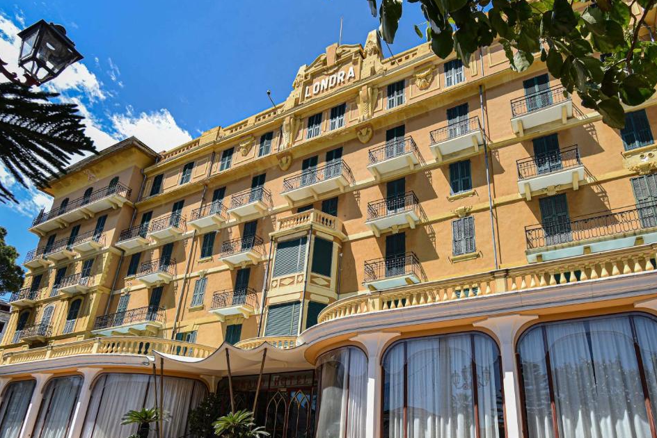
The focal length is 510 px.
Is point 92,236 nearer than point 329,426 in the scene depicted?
No

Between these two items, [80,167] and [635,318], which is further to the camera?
[80,167]

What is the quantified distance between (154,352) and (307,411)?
20.6ft

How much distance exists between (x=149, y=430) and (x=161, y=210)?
17192 mm

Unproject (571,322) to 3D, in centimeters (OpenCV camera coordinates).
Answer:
(594, 252, 1244)

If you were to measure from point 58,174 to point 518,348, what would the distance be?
450 inches

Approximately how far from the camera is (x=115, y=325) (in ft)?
98.2

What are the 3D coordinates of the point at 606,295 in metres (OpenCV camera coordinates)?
(6.42, 1.76, 11.80)

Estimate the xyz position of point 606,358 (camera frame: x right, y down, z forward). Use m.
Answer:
(6.40, 3.21, 11.73)

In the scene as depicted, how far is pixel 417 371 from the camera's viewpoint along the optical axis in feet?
45.9

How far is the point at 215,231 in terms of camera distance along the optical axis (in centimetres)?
2987

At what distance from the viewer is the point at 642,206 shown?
58.4 feet

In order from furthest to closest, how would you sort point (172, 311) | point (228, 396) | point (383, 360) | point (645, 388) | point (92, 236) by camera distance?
point (92, 236) → point (172, 311) → point (228, 396) → point (383, 360) → point (645, 388)

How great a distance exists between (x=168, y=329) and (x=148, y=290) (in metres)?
3.61

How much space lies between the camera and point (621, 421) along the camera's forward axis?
11.0 metres

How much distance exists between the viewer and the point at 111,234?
33.5 metres

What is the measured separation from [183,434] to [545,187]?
17.8 m

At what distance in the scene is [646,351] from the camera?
11358 millimetres

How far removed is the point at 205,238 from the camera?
98.6 ft

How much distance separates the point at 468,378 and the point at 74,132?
37.9 ft

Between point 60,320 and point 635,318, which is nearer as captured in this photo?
point 635,318

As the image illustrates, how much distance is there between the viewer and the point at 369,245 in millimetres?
23630

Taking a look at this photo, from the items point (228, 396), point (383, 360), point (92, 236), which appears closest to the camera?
point (383, 360)
